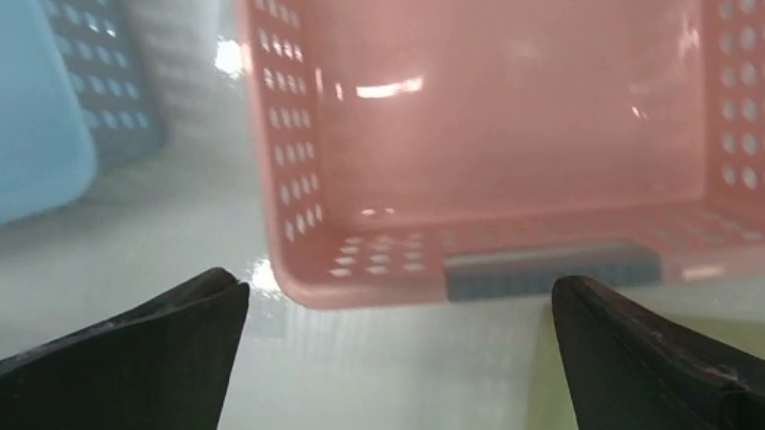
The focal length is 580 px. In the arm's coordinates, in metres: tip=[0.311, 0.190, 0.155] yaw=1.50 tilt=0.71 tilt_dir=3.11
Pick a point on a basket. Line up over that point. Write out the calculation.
Basket: at (521, 85)
Going straight down, the gripper lands at: (410, 204)
Offset right in the image ≈ 0.054 m
Offset up in the image ≈ 0.060 m
Image right, in the arm's axes = (cos(yaw), sin(yaw)) = (cos(1.50), sin(1.50)) = (0.071, 0.997)
Image up, in the arm's axes = (-sin(yaw), cos(yaw)) = (-0.997, 0.071)
Move = offset right × image right + offset up × image up = 0.054 × (0.071, 0.997) + 0.060 × (-0.997, 0.071) = (-0.056, 0.058) m
Goal = tip + move = (0.311, 0.190) + (-0.056, 0.058) = (0.255, 0.248) m
Length of the move = √((-0.056)² + 0.058²) = 0.081 m
Lined up already (within 0.02 m)? 0.081 ≥ 0.02, so no
